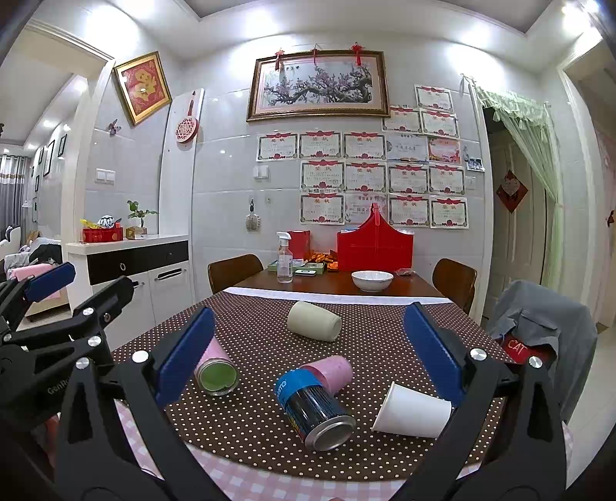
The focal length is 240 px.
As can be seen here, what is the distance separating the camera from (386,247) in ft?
3.990

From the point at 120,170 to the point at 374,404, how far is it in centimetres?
183.9

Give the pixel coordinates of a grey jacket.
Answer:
(547, 328)

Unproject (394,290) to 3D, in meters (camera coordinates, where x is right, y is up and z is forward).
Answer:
(0.342, -0.207, 0.901)

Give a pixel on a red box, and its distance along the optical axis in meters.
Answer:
[375, 249], 1.223 meters

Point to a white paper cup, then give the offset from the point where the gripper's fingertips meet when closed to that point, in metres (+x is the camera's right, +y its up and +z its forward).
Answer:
(410,411), offset (0.117, -0.165, 0.076)

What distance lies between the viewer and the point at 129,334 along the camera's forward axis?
0.979 meters

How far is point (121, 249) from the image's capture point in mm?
996

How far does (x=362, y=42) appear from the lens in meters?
1.321

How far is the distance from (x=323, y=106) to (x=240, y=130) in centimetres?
60.6

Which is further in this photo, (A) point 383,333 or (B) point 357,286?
(B) point 357,286

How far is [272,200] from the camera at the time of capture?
152.1cm

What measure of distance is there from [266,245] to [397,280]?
2.859ft

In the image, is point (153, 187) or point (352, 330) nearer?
point (352, 330)

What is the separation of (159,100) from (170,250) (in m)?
1.267

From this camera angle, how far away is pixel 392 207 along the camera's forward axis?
1.395 m

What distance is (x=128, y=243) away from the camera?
1.045 meters

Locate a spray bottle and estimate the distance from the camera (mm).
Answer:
(284,262), 1024 mm

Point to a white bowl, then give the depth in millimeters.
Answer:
(372, 280), 852 millimeters

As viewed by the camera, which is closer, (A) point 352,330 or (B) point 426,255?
(A) point 352,330

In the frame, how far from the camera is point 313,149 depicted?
4.772 feet

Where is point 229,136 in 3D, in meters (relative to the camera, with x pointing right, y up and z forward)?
(-0.580, 0.741, 1.548)

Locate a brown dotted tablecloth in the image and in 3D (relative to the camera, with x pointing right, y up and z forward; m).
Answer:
[262, 347], at (-0.101, -0.233, 0.466)
